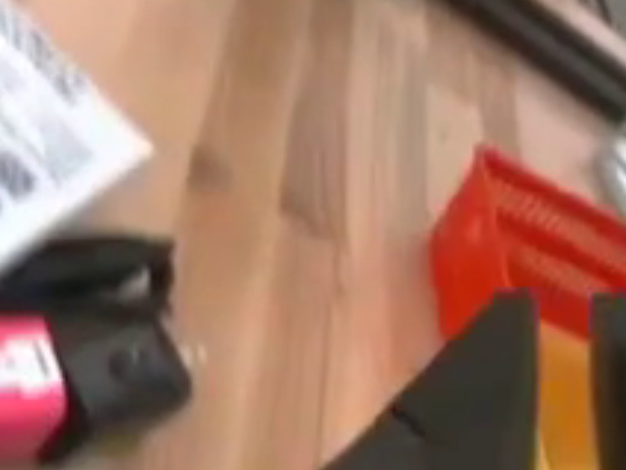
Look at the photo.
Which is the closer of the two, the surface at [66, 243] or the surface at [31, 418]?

The surface at [31, 418]

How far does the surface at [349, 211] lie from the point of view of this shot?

466 mm

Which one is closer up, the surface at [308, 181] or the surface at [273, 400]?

The surface at [273, 400]

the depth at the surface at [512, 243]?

498 mm

